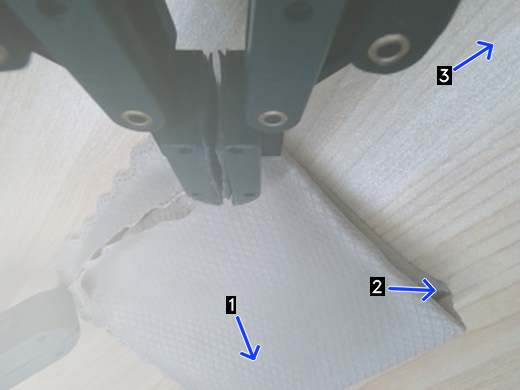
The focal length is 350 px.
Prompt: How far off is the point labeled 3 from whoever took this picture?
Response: around 9.1 centimetres

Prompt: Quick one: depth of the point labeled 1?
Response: around 14.7 centimetres

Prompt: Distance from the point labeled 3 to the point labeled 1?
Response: around 13.7 centimetres

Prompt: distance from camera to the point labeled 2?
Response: around 12.5 centimetres

